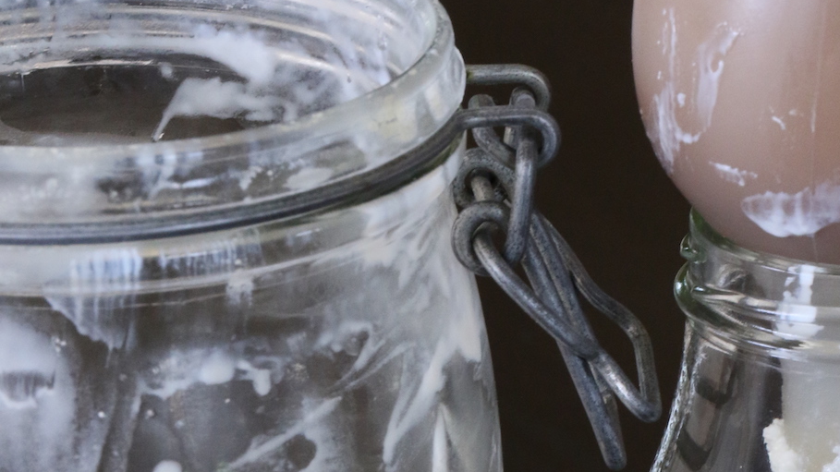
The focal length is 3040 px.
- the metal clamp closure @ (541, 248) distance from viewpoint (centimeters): 45.6
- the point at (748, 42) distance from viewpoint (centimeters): 40.6
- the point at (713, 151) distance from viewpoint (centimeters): 41.6
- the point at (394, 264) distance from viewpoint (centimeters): 43.9
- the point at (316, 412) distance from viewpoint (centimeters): 43.5
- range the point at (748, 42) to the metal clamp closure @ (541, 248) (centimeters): 6.1
